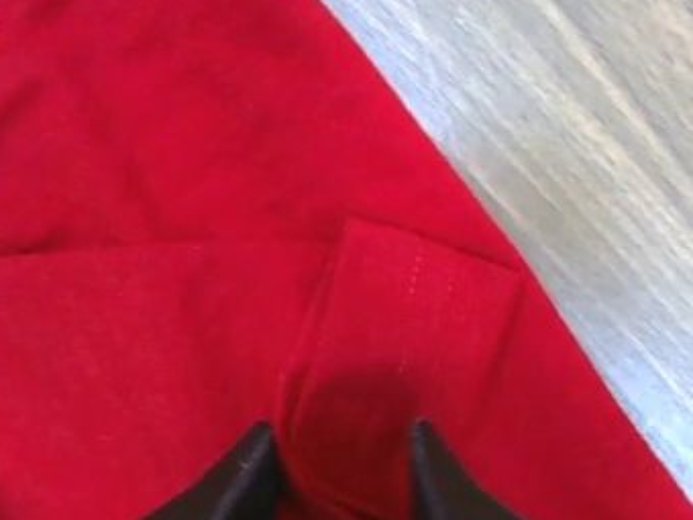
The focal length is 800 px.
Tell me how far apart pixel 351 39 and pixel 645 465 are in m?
0.101

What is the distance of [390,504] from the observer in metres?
0.153

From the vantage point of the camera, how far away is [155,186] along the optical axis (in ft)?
0.530

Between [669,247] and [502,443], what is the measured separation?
0.051 metres

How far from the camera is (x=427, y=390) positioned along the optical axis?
151 mm

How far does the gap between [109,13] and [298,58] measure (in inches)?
1.51

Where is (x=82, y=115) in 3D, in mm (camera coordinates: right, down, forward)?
(-52, -28, 161)

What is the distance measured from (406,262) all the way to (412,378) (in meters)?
0.022

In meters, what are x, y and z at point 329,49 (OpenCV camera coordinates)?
(-0.003, -0.039, 0.154)

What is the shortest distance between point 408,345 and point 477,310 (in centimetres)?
1.5

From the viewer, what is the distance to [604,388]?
154mm

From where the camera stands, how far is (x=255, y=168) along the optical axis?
159 millimetres

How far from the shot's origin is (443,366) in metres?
0.150

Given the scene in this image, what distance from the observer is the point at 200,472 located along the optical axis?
0.520 feet

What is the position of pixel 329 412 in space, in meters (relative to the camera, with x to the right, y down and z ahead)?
(-0.003, 0.029, 0.152)

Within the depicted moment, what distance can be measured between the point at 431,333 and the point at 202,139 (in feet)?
0.192

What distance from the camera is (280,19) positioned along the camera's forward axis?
6.10 inches

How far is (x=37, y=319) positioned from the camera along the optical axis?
16.1cm
